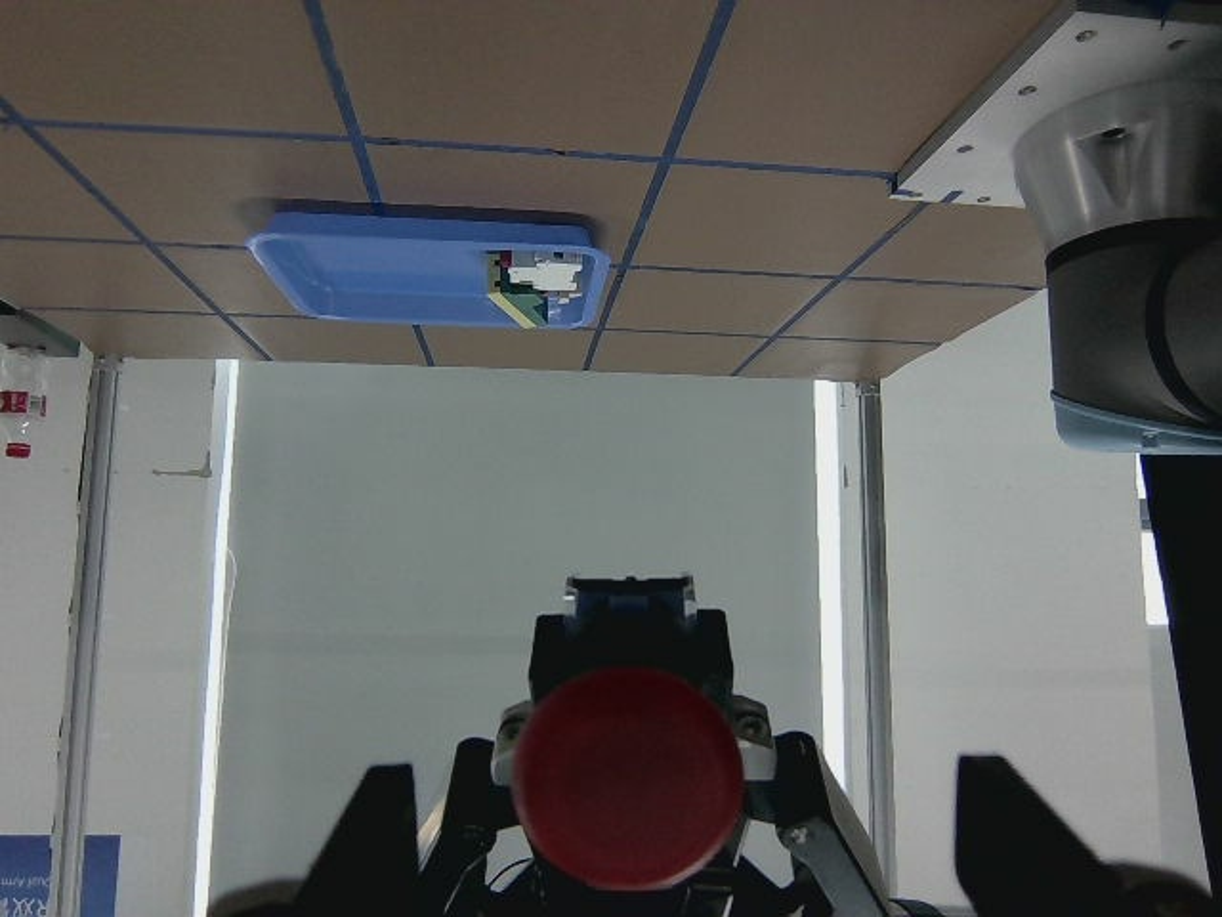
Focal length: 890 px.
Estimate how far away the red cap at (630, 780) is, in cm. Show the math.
Actual span ≈ 3.8 cm
Edges: (514, 780), (743, 780)
Span in the image = 743 - 514 = 229 px
Depth = focal length × actual span / span in the image = 890 × 3.8 / 229 = 14.8 cm
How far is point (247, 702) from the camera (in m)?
2.365
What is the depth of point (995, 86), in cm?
58.1
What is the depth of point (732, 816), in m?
0.147
